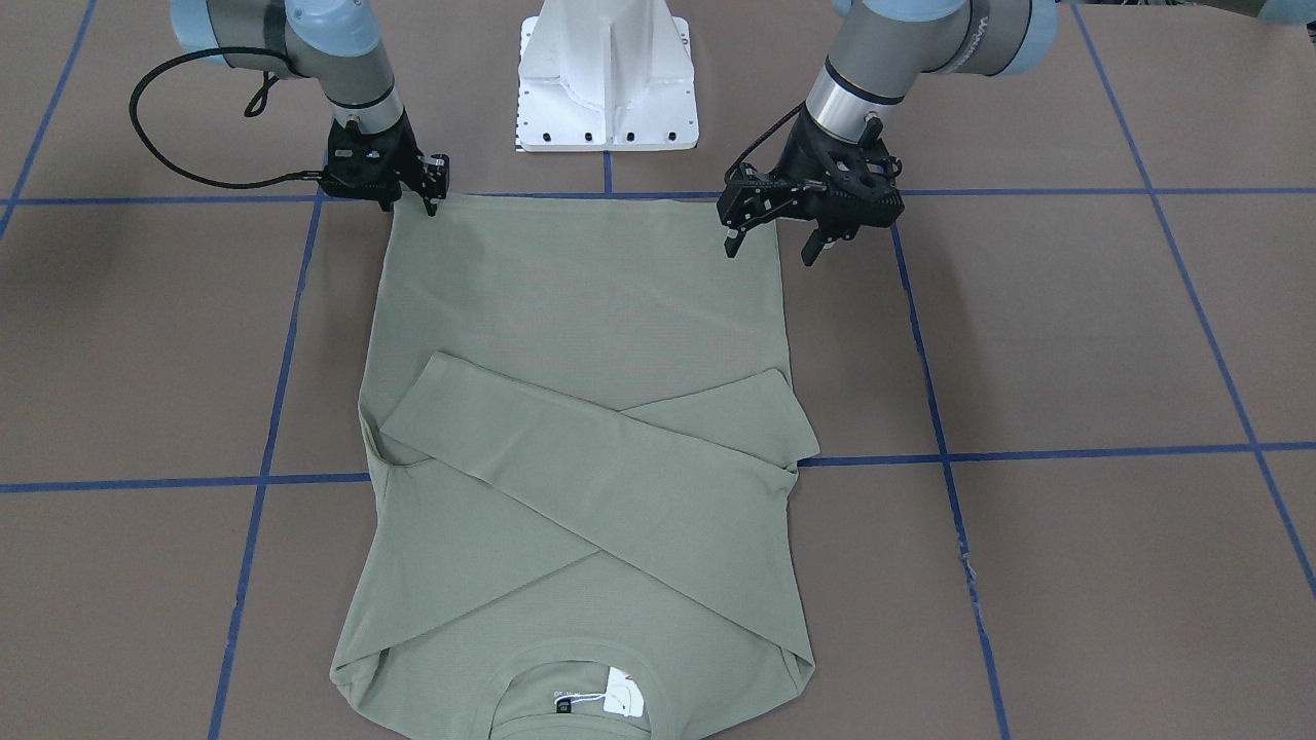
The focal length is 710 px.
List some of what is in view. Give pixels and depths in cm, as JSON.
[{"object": "olive green long-sleeve shirt", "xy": [585, 447], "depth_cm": 83.1}, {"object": "white paper hang tag", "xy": [623, 697], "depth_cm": 72.6}]
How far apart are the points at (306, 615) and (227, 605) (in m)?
0.09
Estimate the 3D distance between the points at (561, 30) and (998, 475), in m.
0.81
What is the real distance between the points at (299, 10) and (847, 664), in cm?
84.2
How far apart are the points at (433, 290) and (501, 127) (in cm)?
28.8
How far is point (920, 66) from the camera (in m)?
0.57
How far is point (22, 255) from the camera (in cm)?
92.1
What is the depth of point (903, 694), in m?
0.75
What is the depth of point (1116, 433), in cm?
88.4
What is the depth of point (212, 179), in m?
0.98
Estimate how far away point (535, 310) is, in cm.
91.4
